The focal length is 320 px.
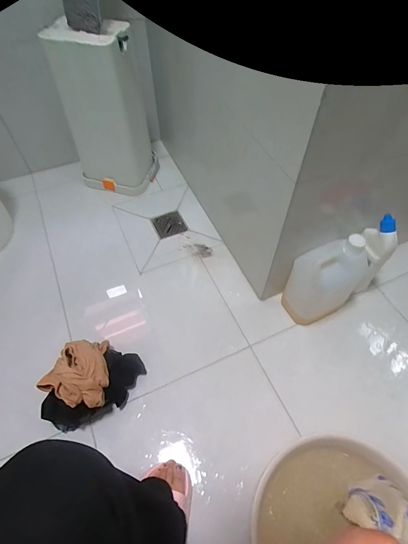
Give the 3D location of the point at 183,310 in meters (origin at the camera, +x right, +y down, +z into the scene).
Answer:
(-0.054, 0.102, 0.847)

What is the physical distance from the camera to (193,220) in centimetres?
102.3

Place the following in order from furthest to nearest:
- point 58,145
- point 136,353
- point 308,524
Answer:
point 58,145 > point 136,353 > point 308,524

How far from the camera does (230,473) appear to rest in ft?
2.106

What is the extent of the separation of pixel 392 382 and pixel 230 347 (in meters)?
0.378

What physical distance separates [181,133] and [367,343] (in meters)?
0.898

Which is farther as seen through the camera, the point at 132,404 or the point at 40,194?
the point at 40,194

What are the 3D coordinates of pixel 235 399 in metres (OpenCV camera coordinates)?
(0.071, 0.291, 0.723)

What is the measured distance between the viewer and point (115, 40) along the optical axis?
2.506 ft

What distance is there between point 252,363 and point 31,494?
1.813ft

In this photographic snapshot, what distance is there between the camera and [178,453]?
0.661 meters

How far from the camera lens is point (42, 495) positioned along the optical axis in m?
0.290

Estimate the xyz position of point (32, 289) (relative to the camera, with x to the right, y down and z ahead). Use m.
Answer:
(-0.539, 0.056, 0.994)

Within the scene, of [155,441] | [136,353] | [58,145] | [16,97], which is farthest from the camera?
[58,145]

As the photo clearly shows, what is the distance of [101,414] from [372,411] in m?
0.594

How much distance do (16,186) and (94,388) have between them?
2.608 feet

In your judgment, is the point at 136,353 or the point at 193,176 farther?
the point at 193,176

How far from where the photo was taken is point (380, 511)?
34.4 cm

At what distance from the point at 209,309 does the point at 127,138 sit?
1.921 feet

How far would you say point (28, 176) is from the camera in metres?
1.117

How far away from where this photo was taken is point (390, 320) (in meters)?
0.818

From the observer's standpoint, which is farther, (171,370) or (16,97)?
(16,97)

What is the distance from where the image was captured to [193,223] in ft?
3.337
